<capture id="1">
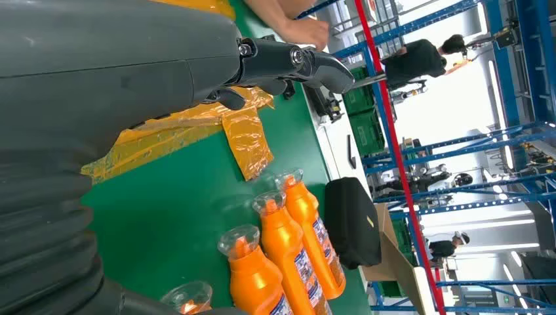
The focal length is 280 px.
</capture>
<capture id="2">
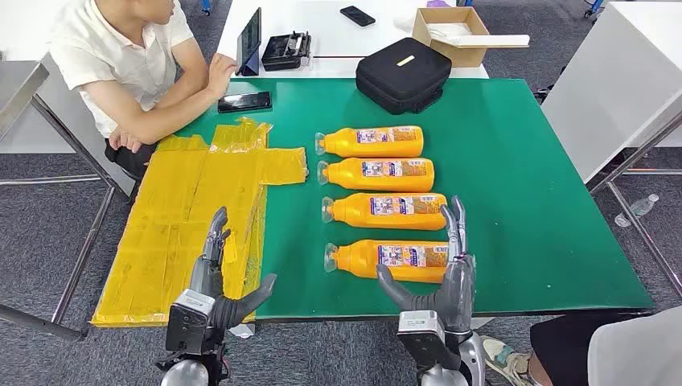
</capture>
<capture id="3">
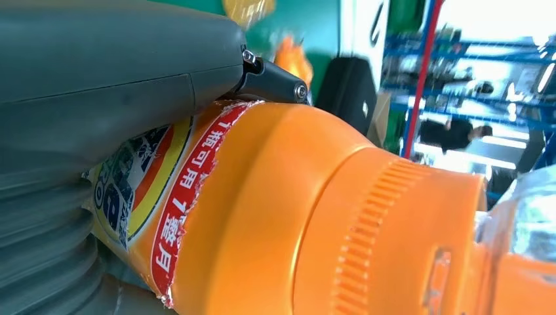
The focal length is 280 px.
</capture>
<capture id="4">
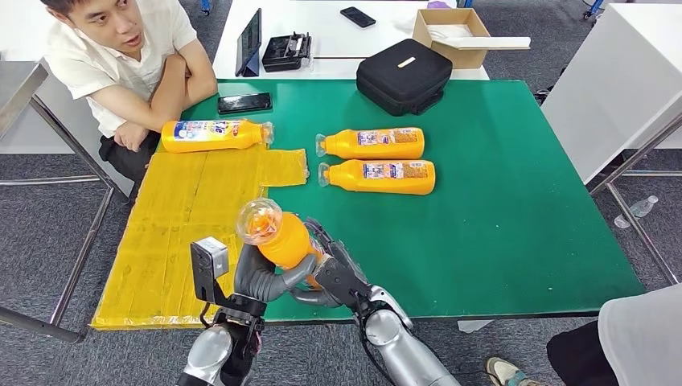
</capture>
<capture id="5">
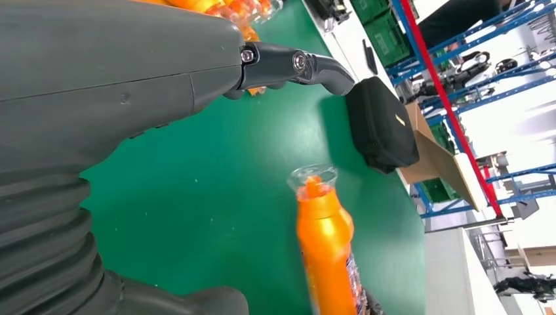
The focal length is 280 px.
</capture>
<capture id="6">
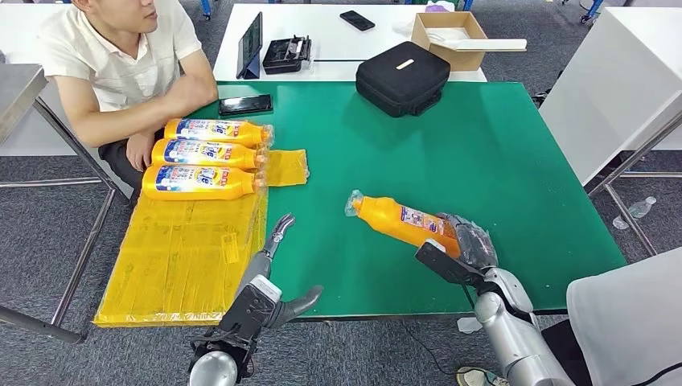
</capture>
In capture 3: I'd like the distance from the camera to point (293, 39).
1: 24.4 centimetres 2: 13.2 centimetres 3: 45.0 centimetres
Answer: 3
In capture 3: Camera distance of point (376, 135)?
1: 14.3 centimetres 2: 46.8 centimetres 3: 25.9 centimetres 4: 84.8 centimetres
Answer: 4
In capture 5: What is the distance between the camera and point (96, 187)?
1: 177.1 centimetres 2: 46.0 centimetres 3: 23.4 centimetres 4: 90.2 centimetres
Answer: 3
